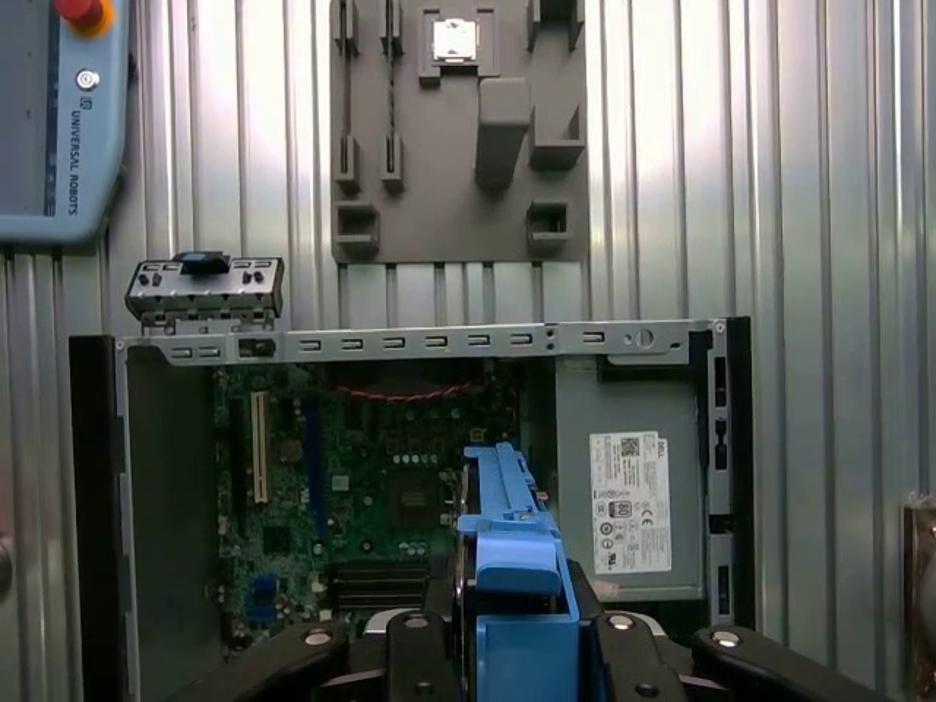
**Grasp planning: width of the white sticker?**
43 millimetres

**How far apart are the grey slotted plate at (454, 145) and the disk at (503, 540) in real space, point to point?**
398 millimetres

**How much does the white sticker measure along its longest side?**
77 millimetres

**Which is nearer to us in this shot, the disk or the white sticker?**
the disk

